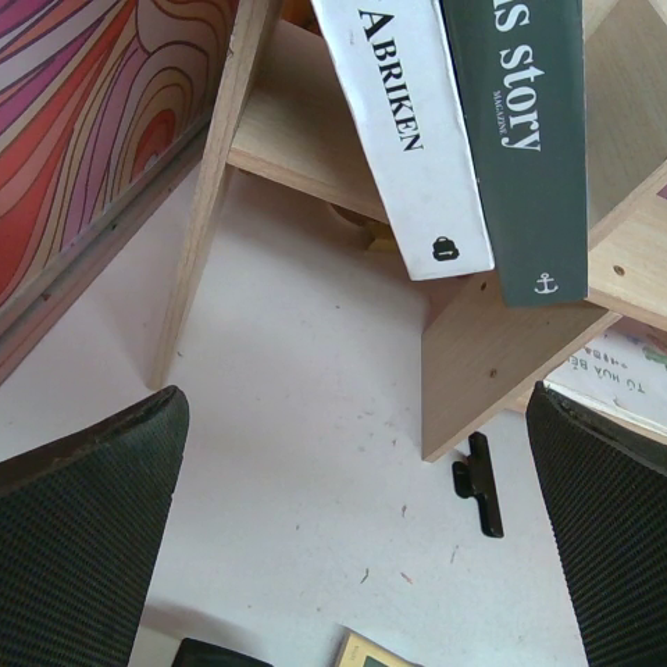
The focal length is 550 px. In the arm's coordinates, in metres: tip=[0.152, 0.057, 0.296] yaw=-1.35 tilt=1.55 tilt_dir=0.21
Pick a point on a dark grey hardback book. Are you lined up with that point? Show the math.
Dark grey hardback book: pixel (516, 47)
Where the gripper would land if lowered straight down: (183, 611)
Gap right in the picture ~ 0.024 m
Gap up in the picture ~ 0.095 m
Picture right, in the arm's axes = (cos(yaw), sin(yaw)) = (cos(-1.35), sin(-1.35)) = (0.219, -0.976)
Picture up, in the arm's axes = (-sin(yaw), cos(yaw)) = (0.976, 0.219)
Move = gap right * picture right + gap up * picture up = 0.024 * (0.219, -0.976) + 0.095 * (0.976, 0.219) = (0.098, -0.003) m
New position = tip + move = (0.152, 0.057) + (0.098, -0.003) = (0.250, 0.054) m
Length of the move = sqrt(0.098**2 + (-0.003)**2) = 0.098 m
Lined up (within 0.02 m)? 0.098 >= 0.02, so no
